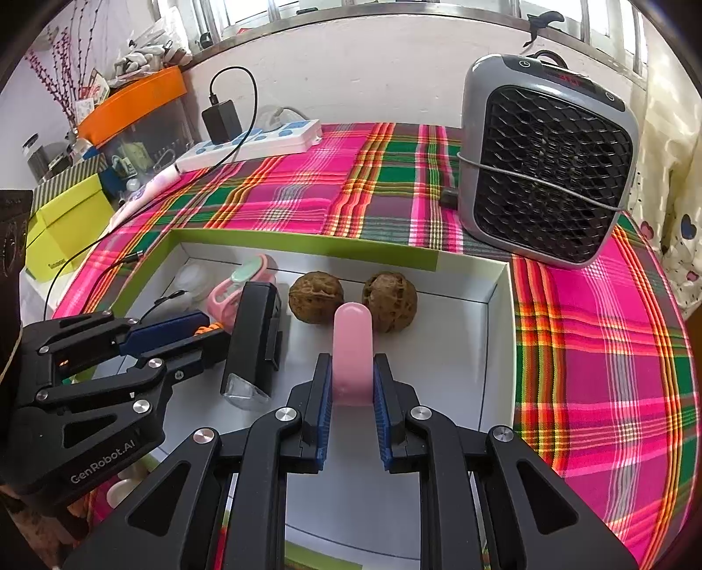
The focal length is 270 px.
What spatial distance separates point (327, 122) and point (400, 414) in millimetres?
509

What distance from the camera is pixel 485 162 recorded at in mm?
125

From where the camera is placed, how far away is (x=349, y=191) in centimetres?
23.4

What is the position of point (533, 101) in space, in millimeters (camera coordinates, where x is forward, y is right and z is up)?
(84, 92, 96)

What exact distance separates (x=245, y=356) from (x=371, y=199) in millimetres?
167

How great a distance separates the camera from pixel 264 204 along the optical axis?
0.241 metres

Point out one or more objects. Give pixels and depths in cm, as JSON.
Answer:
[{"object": "black lamp", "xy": [255, 338], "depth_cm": 12.2}, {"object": "green-rimmed box", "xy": [307, 246], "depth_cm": 15.1}, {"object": "pink stapler", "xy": [352, 351], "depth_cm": 11.4}]

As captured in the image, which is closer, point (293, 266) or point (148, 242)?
point (293, 266)

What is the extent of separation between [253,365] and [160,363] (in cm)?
4.4

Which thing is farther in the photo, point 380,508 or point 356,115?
point 356,115

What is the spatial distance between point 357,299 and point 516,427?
113 millimetres

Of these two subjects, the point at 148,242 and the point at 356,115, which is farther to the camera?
the point at 356,115

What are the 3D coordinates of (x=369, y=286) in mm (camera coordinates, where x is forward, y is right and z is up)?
(135, 10, 4)

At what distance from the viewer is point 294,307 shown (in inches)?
5.55

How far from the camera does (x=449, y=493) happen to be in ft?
0.152

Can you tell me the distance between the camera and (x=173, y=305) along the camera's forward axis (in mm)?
144

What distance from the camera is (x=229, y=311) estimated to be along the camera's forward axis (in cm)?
14.6

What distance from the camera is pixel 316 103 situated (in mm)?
409
